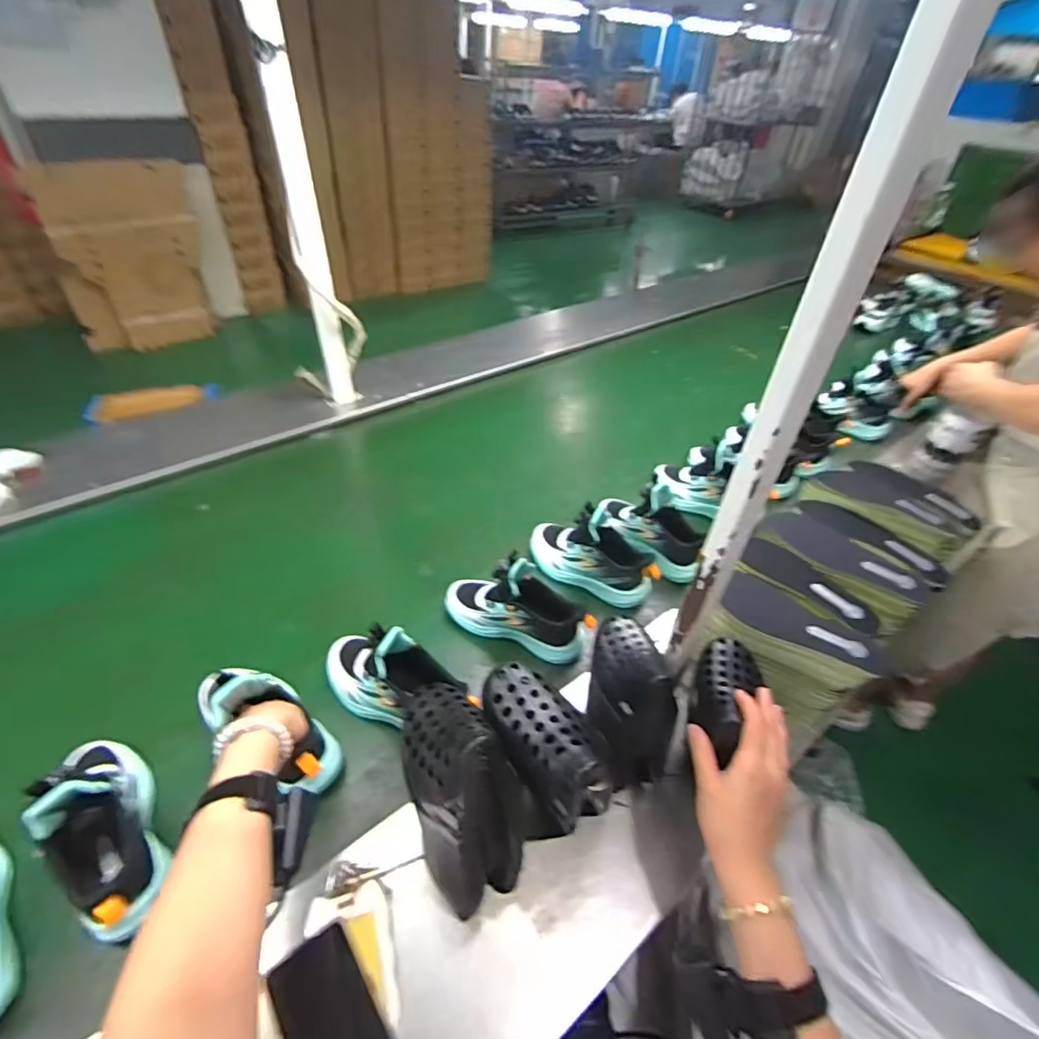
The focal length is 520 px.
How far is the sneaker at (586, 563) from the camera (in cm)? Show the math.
Opposite edges: (545, 523), (638, 608)
True size across the view: about 19.6 cm
Size in pixels = sqrt((638 - 545)^2 + (608 - 523)^2) = 126 px
Distance = focal length * true size / size in pixels = 520 * 19.6 / 126 = 80.9 cm
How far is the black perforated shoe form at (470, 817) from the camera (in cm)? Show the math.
Opposite edges: (422, 689), (476, 912)
True size across the view: about 20.4 cm
Size in pixels = sqrt((476 - 422)^2 + (912 - 689)^2) = 229 px
Distance = focal length * true size / size in pixels = 520 * 20.4 / 229 = 46.3 cm
